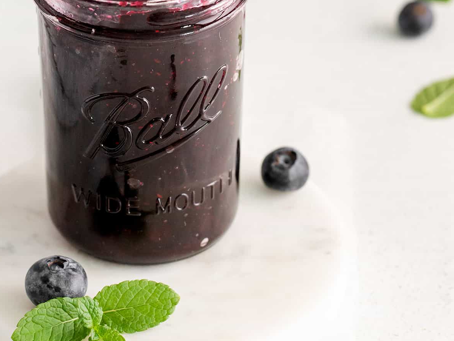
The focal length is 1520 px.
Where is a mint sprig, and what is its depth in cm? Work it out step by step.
Pixel: (97, 320)
Endpoints: (12, 339), (179, 299)
Span in pixels = sqrt((179 - 12)^2 + (339 - 299)^2) = 172 px
Real span: about 6.5 cm
Distance from the camera = focal length * real span / span in pixels = 1520 * 6.5 / 172 = 57.4 cm
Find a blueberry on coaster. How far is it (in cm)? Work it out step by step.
Pixel: (55, 280)
Endpoints: (24, 283), (86, 276)
Span in pixels = sqrt((86 - 24)^2 + (283 - 276)^2) = 62 px
Real span: about 2.4 cm
Distance from the camera = focal length * real span / span in pixels = 1520 * 2.4 / 62 = 58.8 cm
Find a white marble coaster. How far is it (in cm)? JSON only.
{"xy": [213, 287], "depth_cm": 60.3}
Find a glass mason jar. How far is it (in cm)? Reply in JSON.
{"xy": [143, 90], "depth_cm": 57.0}
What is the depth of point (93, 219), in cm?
60.3
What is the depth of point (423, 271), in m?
0.641
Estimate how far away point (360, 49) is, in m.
0.799
